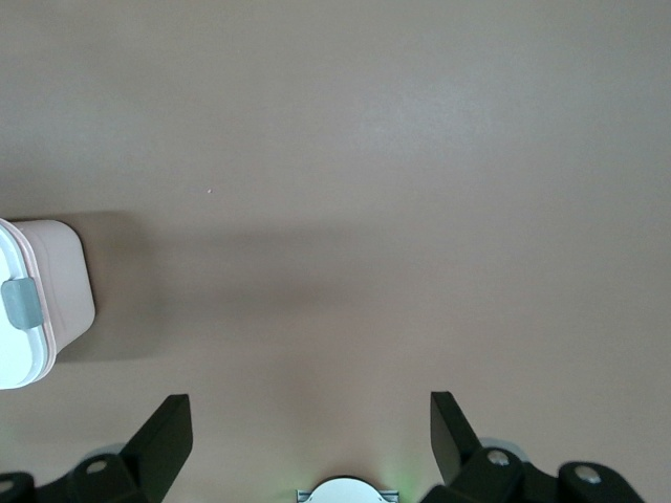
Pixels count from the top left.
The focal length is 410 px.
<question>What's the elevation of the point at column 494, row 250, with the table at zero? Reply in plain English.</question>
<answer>Relative to the table, the height of the point at column 494, row 250 is 0.0 in.</answer>
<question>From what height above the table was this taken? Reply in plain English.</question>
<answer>The lens's height over the table is 24.5 in.</answer>
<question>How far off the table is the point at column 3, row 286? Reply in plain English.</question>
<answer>Measured up from the table, the point at column 3, row 286 is at 7.1 in.</answer>
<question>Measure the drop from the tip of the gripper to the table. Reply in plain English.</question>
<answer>The tool tip's height over the table is 18.8 in.</answer>
